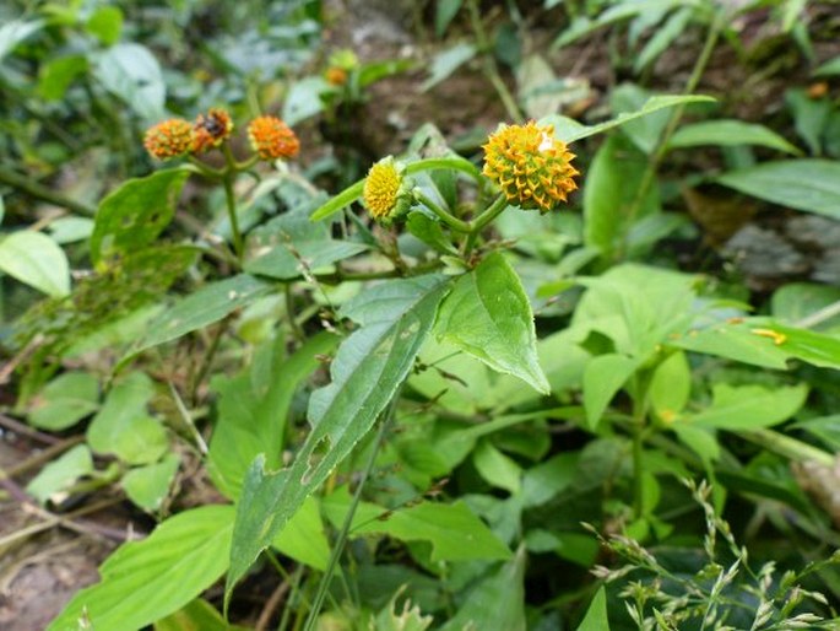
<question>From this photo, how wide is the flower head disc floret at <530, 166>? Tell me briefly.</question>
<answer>Around 1.6 centimetres, I'd say.</answer>
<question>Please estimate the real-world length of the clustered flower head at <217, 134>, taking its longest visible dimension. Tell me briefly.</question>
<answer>Roughly 3.4 centimetres.</answer>
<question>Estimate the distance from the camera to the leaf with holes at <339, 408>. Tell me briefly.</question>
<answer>About 12.6 centimetres from the camera.</answer>
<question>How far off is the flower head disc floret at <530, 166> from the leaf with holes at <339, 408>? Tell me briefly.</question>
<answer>It's about 5.0 centimetres.</answer>
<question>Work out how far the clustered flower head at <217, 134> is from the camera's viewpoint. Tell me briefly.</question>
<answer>17.7 centimetres or so.</answer>
